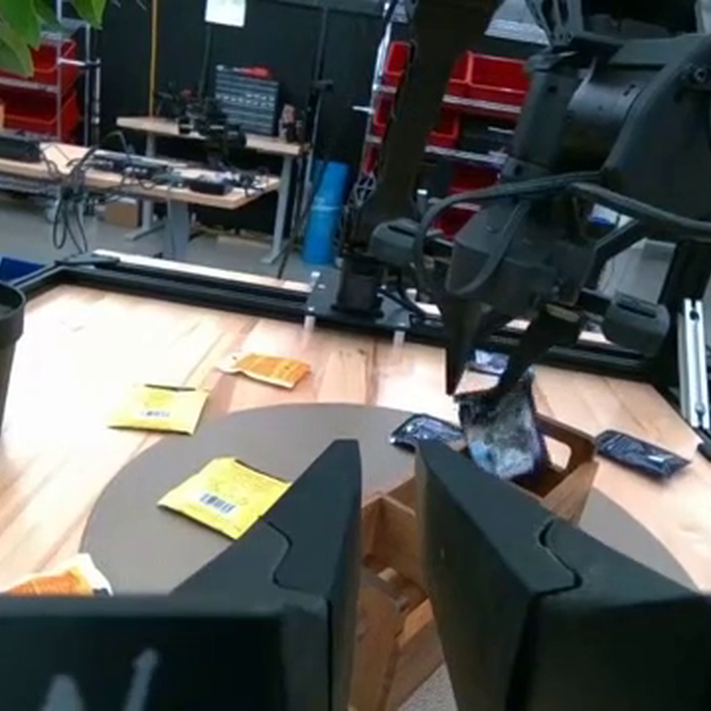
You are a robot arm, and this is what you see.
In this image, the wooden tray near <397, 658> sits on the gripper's right.
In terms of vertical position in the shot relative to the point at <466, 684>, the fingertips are further up.
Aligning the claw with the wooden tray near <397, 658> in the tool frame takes 0.7 in to the right and 6.0 in down.
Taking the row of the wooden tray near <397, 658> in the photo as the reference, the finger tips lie above it.
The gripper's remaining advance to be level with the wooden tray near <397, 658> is 4.4 in.
